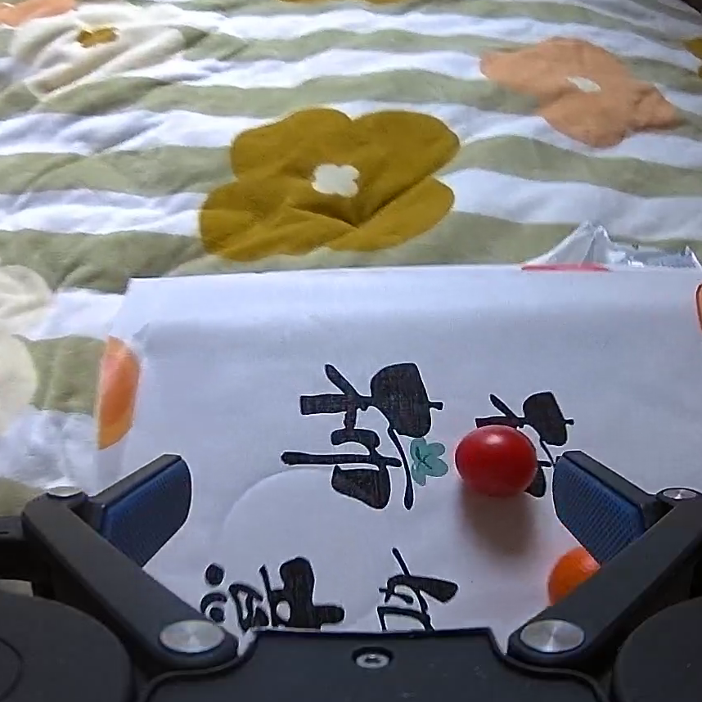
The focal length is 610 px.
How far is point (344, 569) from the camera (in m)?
0.226
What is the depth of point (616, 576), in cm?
7.4
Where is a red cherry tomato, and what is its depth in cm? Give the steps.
Position in the image: (494, 458)
Edge pixels: (496, 425), (496, 496)
Apparent span = 496 − 425 = 71 px
True span ≈ 2.9 cm
Distance from the camera = focal length × true span ÷ apparent span = 610 × 2.9 ÷ 71 = 24.9 cm
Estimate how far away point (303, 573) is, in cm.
22.4
